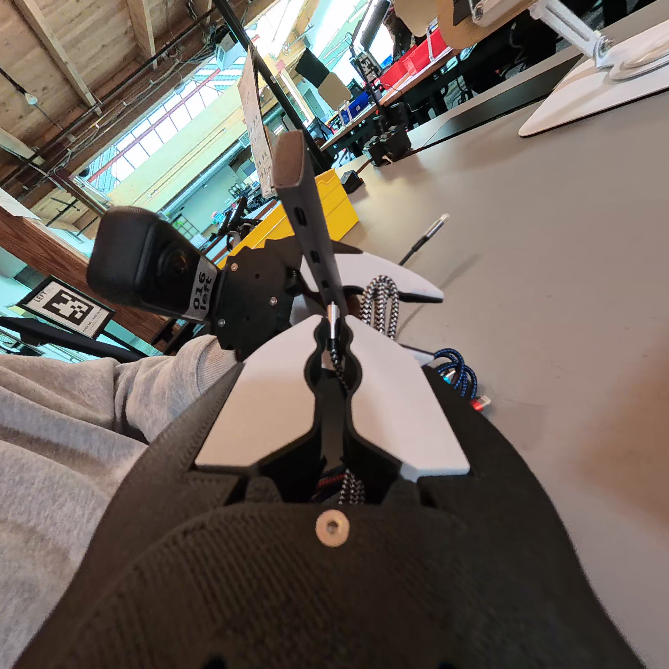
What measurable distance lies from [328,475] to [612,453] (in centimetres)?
15.4

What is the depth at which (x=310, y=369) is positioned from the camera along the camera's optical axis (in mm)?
97

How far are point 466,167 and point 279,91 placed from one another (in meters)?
1.485

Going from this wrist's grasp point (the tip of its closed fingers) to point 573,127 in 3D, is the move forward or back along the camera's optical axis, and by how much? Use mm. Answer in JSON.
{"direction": "forward", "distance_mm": 161}

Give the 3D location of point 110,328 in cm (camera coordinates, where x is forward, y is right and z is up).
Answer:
(327.1, -260.9, 7.1)

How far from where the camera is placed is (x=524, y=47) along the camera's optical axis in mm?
1344

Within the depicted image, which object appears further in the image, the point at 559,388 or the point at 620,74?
the point at 620,74

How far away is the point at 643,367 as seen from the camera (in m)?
0.135

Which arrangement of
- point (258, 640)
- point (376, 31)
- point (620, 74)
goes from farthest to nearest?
point (376, 31)
point (620, 74)
point (258, 640)

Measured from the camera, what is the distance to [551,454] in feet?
0.445

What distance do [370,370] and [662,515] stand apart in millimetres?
123

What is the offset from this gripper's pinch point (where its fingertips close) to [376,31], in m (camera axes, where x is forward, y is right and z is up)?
(1.618, 0.264, 1.899)

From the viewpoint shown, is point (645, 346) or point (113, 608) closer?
point (113, 608)

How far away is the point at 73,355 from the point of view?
3359 mm

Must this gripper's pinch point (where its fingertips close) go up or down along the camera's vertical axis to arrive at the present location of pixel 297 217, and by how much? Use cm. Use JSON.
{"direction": "up", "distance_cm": 3.1}

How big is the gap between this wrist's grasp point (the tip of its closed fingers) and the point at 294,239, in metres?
0.081

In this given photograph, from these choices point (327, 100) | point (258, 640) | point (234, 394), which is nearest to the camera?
point (258, 640)

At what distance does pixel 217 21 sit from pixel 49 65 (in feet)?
9.093

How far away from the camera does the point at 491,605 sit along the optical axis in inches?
1.66

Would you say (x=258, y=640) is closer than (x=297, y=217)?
Yes

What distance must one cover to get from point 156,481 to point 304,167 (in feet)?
0.291

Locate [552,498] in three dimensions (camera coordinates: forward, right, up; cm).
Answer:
(12.5, 9.7, -7.3)

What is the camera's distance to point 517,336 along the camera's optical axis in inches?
7.34

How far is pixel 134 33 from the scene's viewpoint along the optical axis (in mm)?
4242

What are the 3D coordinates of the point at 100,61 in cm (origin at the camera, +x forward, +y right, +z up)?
(416.2, -346.5, 405.4)

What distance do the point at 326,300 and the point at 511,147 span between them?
0.393 m

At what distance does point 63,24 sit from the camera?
329.4 centimetres
